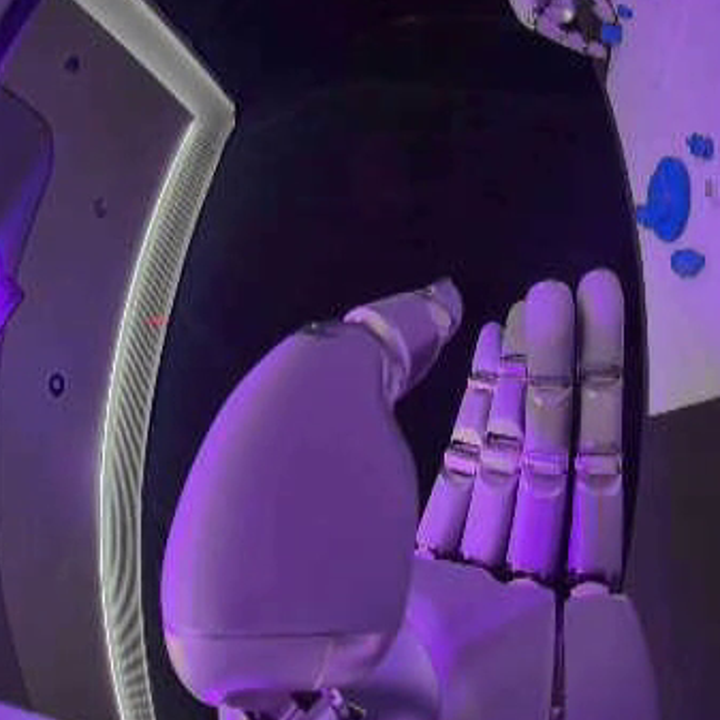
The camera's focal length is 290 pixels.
Q1. How far off is point (204, 120) from whoever took this picture? Round it.
A1. 151 cm

Q2. What distance is there between point (182, 223) and point (204, 120)? Round it.
A2. 61 cm

Q3. What's the extra depth of point (233, 103) beyond point (233, 169)? Round it.
A3. 22 cm

Q4. How far do you reckon point (233, 169) is from point (233, 103)? Round it.
A4. 64 cm

Q5. Could you estimate how far point (182, 223) is from the camera? Round it.
A5. 142 cm

Q6. For this image, determine the depth of point (274, 259). Round it.
A6. 105 cm

Q7. Report the depth value at point (285, 206). Round it.
A7. 110 cm

